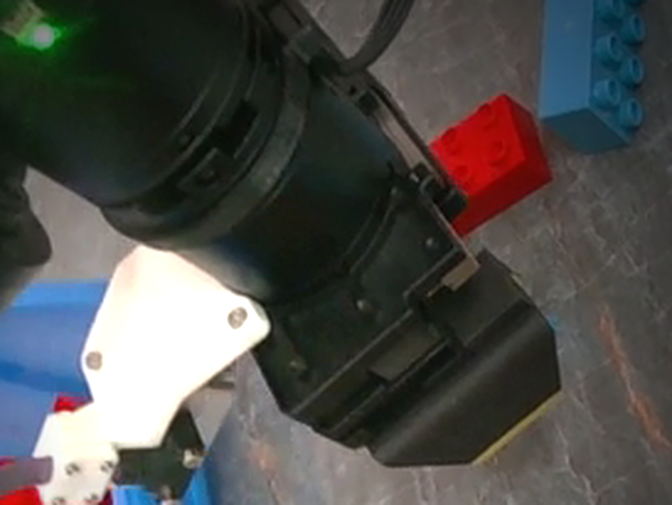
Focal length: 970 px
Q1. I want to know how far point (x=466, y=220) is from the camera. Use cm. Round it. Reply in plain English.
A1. Depth: 36 cm.

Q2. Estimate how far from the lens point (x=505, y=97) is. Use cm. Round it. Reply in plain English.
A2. 35 cm or so.

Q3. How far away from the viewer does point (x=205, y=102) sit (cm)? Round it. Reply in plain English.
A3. Close to 21 cm.

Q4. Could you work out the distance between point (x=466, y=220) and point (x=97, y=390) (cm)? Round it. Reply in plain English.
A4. That's roughly 15 cm.

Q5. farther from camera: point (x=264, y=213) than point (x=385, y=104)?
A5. No

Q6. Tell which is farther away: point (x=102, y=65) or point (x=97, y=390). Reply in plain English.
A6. That would be point (x=97, y=390).

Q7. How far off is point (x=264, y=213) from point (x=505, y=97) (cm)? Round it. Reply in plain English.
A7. ~16 cm

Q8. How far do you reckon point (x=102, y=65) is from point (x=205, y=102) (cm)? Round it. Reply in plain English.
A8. Estimated: 2 cm.

